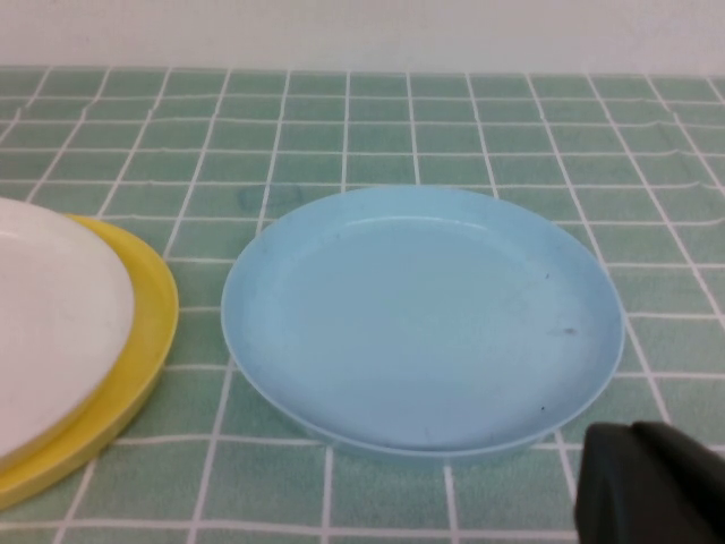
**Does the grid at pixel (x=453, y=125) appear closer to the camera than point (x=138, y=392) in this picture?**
No

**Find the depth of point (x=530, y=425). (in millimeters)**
291 millimeters

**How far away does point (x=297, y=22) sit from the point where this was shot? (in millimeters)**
509 millimeters

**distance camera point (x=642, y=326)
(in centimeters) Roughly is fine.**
34 centimeters

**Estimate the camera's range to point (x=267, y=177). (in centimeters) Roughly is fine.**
43 centimeters

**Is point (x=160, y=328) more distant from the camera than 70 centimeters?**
No

